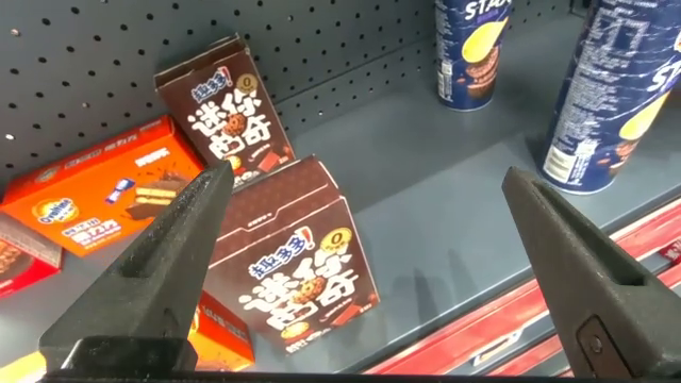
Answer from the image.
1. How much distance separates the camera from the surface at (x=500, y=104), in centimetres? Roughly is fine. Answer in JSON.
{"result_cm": 43}
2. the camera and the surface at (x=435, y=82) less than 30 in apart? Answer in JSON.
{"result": true}
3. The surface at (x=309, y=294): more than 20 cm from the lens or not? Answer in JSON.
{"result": true}
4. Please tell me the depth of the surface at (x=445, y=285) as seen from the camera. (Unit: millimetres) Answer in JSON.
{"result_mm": 303}
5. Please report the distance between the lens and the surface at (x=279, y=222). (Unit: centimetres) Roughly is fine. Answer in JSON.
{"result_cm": 18}
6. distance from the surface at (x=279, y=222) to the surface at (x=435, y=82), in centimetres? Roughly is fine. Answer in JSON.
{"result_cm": 38}
